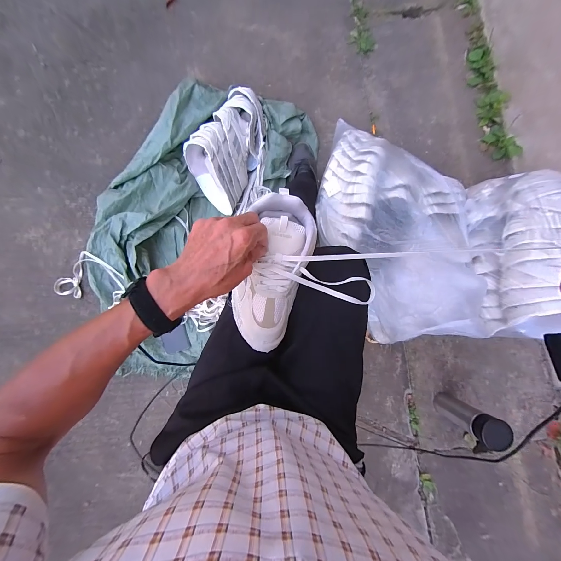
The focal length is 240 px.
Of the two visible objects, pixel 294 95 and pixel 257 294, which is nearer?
pixel 257 294

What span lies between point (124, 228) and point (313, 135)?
0.69 metres

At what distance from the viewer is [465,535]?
0.75 m

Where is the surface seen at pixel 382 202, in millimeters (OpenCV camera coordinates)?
(270, -206, 646)

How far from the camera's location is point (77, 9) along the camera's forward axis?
852 mm

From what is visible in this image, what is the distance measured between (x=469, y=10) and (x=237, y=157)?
1.10 m

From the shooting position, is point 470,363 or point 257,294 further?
point 470,363

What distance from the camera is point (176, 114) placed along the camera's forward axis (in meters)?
0.73

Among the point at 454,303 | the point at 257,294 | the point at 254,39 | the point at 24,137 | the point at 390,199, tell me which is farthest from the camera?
the point at 254,39

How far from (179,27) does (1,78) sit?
612mm

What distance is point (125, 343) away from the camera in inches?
9.70

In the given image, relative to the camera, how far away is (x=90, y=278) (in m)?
0.73

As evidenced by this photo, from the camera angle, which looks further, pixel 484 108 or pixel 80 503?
pixel 484 108

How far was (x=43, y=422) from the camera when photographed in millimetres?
214

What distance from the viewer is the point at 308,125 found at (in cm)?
84.6

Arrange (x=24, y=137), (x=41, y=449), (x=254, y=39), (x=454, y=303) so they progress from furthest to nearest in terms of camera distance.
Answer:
(x=254, y=39) > (x=24, y=137) > (x=454, y=303) > (x=41, y=449)

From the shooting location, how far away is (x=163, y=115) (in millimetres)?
722

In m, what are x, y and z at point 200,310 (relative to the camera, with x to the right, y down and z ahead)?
(-0.246, 0.094, 0.750)

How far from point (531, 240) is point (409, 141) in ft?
1.77

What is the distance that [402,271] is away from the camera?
613mm

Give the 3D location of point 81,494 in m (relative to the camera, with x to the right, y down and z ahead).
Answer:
(-0.568, 0.608, 0.693)

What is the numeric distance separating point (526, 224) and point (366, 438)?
755 mm

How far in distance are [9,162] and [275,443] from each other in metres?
1.12
